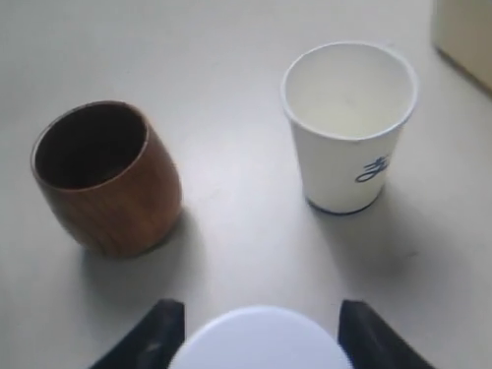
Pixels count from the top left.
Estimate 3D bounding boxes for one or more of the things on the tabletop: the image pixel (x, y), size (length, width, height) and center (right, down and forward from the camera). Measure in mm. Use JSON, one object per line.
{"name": "white paper cup", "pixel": [346, 105], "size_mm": [73, 71, 86], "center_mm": [61, -27, 295]}
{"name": "brown wooden cup", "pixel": [103, 171], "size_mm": [72, 68, 80], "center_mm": [-77, 3, 304]}

